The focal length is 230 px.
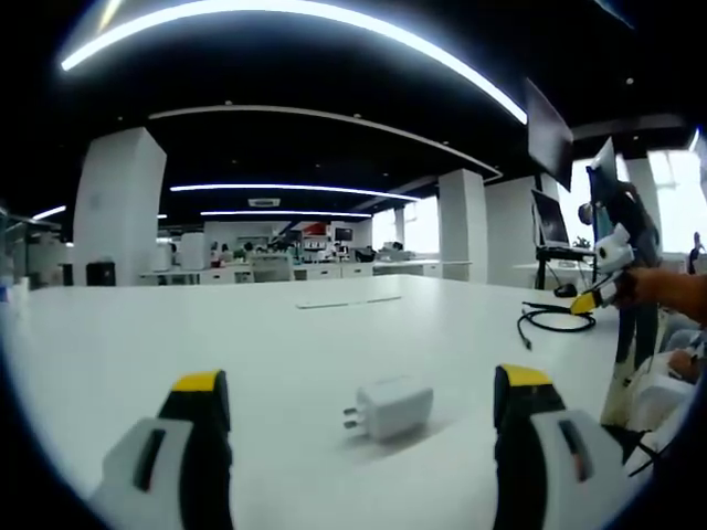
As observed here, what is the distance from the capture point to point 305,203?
6.099 meters

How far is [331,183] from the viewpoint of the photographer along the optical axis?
208.88 inches

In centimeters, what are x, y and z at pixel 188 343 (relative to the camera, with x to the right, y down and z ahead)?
(-26.5, 12.4, 27.7)

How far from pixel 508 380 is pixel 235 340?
1.185 ft

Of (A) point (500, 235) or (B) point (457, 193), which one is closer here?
(B) point (457, 193)

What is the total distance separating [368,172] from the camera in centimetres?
481.2

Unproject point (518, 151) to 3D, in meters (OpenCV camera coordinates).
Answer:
(3.097, -2.168, 3.290)

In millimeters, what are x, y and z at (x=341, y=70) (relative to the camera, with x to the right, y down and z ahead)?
(-170, -2084, 1844)

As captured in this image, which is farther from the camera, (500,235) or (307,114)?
(500,235)

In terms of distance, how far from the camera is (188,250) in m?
2.021

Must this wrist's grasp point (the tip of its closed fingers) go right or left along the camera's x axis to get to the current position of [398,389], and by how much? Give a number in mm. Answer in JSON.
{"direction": "right", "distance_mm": 31}

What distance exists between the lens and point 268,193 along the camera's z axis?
5485mm

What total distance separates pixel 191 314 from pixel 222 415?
1.700 feet

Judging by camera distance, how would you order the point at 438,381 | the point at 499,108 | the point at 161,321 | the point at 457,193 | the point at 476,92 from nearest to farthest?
the point at 438,381
the point at 161,321
the point at 476,92
the point at 499,108
the point at 457,193

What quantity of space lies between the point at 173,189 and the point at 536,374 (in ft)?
20.058

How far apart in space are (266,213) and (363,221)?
271.7 cm

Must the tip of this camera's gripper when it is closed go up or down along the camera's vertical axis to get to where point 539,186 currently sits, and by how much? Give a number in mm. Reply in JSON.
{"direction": "up", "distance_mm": 413}

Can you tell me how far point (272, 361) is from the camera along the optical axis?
260 mm

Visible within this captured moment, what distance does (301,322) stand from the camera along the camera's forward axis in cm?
43.9

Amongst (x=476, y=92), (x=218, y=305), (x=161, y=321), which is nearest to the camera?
(x=161, y=321)

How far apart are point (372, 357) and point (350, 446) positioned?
15.9 cm

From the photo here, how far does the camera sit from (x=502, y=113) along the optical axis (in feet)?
7.658

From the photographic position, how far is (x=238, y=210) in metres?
5.481

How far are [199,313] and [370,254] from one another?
3.389 m

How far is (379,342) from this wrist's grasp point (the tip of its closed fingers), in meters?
0.222

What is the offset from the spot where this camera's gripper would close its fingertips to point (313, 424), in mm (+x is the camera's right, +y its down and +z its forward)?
(-32, 75, 24)

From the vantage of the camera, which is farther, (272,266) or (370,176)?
(370,176)
